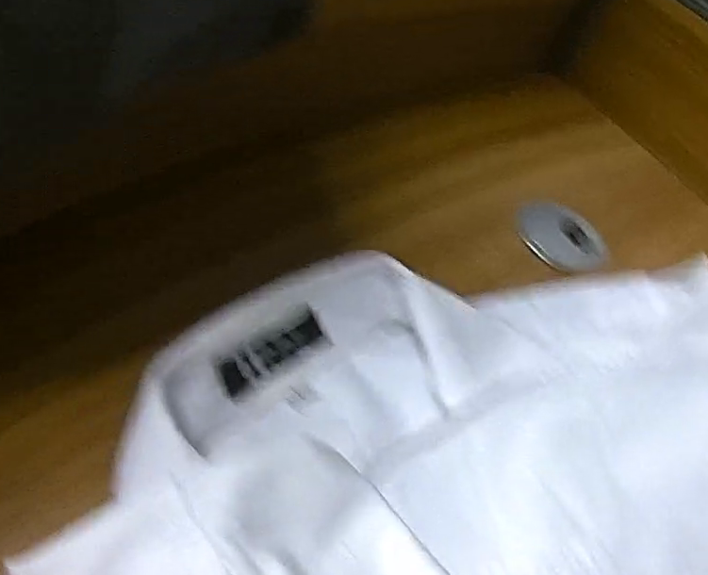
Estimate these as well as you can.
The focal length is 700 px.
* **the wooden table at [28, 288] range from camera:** 327 millimeters
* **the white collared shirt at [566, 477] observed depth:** 284 millimeters
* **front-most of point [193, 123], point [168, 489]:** point [168, 489]
